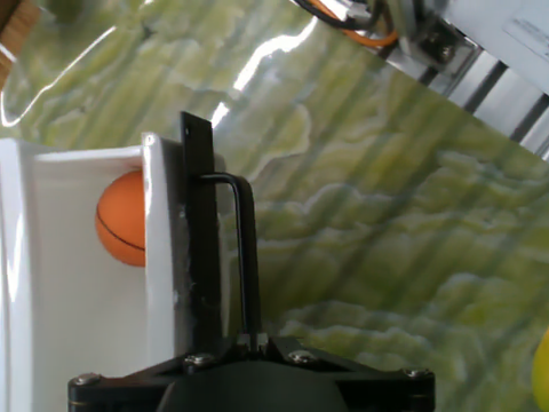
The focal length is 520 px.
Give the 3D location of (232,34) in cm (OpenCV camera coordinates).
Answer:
(-3.7, -15.0, 45.2)

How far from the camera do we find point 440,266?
39.5 cm

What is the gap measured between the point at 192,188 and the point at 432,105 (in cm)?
21.9

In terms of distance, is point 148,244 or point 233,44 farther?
point 233,44

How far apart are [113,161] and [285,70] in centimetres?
20.3

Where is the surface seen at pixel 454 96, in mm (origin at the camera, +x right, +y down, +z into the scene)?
(136, -83, 396)

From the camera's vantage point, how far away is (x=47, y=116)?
1.667ft

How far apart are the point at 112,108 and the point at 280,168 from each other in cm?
17.8

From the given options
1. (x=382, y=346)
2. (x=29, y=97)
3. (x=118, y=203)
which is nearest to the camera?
(x=118, y=203)

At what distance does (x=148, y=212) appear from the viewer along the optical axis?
0.257 m

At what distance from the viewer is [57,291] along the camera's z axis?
0.284 meters

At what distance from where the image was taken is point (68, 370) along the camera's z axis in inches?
11.24

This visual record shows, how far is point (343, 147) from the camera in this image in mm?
420

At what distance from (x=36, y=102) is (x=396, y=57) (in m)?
0.350

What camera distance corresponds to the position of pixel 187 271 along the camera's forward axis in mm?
266

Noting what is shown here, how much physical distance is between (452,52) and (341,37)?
3.47 inches

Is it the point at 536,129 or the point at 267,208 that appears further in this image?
the point at 267,208

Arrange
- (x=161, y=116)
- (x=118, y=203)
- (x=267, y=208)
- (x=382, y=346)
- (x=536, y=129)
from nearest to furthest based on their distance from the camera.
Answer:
1. (x=118, y=203)
2. (x=536, y=129)
3. (x=382, y=346)
4. (x=267, y=208)
5. (x=161, y=116)

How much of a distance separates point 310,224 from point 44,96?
0.982 ft

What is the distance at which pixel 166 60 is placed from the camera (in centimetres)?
47.1

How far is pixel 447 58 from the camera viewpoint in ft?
1.273

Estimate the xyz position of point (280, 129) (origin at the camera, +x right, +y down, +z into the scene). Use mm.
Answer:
(5, -64, 436)

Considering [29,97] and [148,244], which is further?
[29,97]
